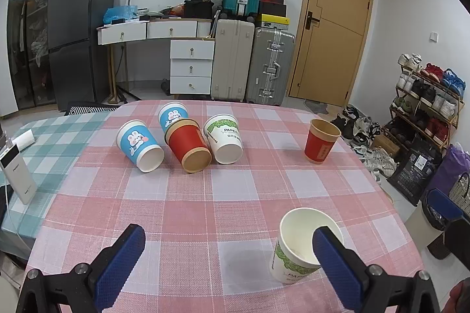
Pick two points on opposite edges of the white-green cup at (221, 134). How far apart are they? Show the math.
True span ≈ 10.7 cm
Edges: (217, 114), (228, 164)
Span in the image = √((228 − 217)² + (164 − 114)²) = 51 px
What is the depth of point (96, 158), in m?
0.364
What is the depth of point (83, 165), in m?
0.343
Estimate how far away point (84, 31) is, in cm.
105.7
